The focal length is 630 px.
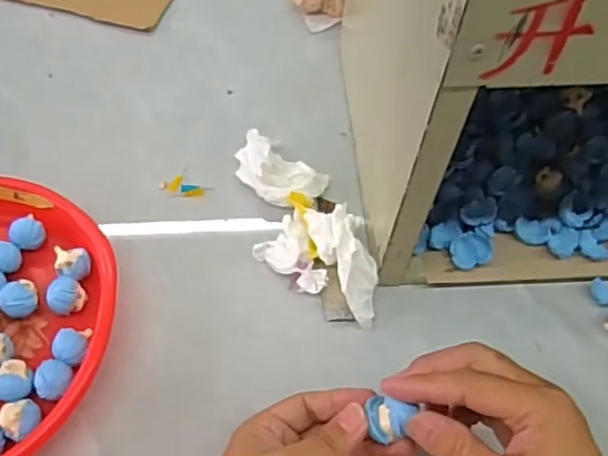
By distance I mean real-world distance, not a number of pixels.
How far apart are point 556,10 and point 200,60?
0.409m

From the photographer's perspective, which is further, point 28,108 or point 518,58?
point 28,108

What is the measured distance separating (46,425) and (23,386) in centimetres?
3.9

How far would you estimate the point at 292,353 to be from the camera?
1.536 ft

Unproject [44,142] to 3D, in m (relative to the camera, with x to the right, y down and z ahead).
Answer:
(-0.240, -0.079, 0.568)

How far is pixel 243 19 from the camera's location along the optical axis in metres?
0.673

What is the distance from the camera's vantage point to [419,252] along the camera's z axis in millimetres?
510

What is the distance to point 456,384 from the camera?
354 millimetres

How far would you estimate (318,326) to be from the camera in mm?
484

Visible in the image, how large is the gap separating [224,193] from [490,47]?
0.289 meters

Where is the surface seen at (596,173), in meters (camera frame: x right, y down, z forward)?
(0.237, -0.044, 0.542)

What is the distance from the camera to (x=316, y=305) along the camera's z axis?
0.492 m

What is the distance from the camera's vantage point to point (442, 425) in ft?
1.163

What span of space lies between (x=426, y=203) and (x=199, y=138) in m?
0.255

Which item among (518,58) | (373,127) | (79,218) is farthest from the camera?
(373,127)

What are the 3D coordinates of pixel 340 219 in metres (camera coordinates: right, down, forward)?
(0.027, -0.007, 0.506)

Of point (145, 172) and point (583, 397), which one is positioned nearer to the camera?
point (583, 397)

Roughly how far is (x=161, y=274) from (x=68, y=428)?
13.7 centimetres

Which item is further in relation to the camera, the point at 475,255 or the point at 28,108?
the point at 28,108

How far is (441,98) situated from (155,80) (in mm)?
367

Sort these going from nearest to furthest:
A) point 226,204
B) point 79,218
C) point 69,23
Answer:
point 79,218, point 226,204, point 69,23

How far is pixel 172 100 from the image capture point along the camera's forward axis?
613 mm

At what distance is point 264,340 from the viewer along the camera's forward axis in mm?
473
